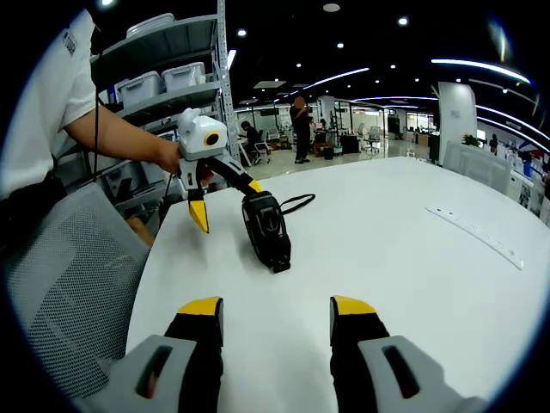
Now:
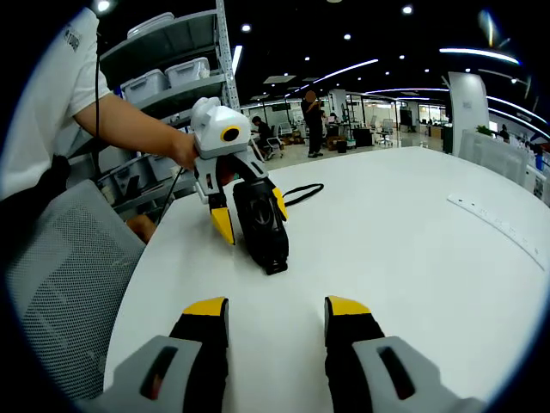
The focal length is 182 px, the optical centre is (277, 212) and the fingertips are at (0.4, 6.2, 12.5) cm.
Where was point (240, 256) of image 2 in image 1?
[246, 258]
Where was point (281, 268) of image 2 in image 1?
[285, 267]
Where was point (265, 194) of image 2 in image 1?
[272, 206]
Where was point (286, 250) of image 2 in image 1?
[289, 252]
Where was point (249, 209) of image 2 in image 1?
[260, 218]
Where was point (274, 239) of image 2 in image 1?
[279, 243]
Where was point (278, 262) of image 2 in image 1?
[283, 262]
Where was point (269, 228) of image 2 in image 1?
[275, 234]
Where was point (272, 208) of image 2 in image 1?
[279, 217]
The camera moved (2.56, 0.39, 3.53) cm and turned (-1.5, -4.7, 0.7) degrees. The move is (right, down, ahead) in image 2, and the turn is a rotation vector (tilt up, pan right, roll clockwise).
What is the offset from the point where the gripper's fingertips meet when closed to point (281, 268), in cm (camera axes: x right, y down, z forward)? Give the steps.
In image 1: (285, 267)
Lens distortion: small
Corrected for the turn = (285, 267) rotated by (1.5, 4.7, -0.7) degrees = (301, 262)
Disparity in x = 301 − 281 = 20 px
Pixels from centre = 301 − 277 = 24 px
Depth = (focal length × move right − pixels from centre × move ahead) / disparity = (182 × 2.56 − 24 × 3.53) / 20 = (465.92 − 84.72) / 20 = 381.2 / 20 = 19.1 cm
Right of the camera = (x − centre x) × depth / focal length = (281 − 277) × 19.1 / 182 = 0.4 cm
Down from the camera = (y − centre y) × depth / focal length = (268 − 212) × 19.1 / 182 = 5.9 cm
Offset = (right, down, depth) − fingertips = (0.4, 5.9, 19.1) − (0.4, 6.2, 12.5) = (0.0, -0.3, 6.6) cm
Is that point where the fingertips would close? no
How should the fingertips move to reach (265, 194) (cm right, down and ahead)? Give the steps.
In image 1: (272, 206)
Lens distortion: small
Corrected for the turn = (272, 206) rotated by (1.5, 4.7, -0.7) degrees = (287, 201)
Disparity in x = 287 − 265 = 22 px
Pixels from centre = 287 − 277 = 10 px
Depth = (focal length × move right − pixels from centre × move ahead) / disparity = (182 × 2.56 − 10 × 3.53) / 22 = (465.92 − 35.3) / 22 = 430.62 / 22 = 19.6 cm
Right of the camera = (x − centre x) × depth / focal length = (265 − 277) × 19.6 / 182 = -1.3 cm
Down from the camera = (y − centre y) × depth / focal length = (194 − 212) × 19.6 / 182 = -1.9 cm
Offset = (right, down, depth) − fingertips = (-1.3, -1.9, 19.6) − (0.4, 6.2, 12.5) = (-1.7, -8.1, 7.1) cm
Is that point where the fingertips would close? no
